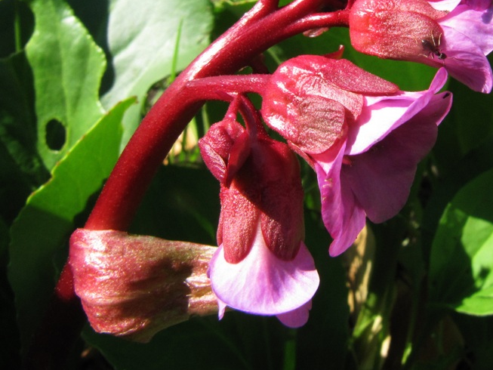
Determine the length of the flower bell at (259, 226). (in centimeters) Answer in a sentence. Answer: From one end to the other, the flower bell at (259, 226) is roughly 2.5 centimeters.
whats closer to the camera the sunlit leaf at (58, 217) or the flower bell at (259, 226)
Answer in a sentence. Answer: Looking at the sunlit leaf at (58, 217) and the flower bell at (259, 226), what sits nearer the lens is the flower bell.
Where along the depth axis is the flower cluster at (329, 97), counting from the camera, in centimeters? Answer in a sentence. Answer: Along the camera's viewing axis, the flower cluster at (329, 97) is 10.1 centimeters out.
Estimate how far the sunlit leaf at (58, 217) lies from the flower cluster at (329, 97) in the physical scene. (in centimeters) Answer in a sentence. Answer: The distance separating the flower cluster at (329, 97) and the sunlit leaf at (58, 217) is roughly 5.7 centimeters.
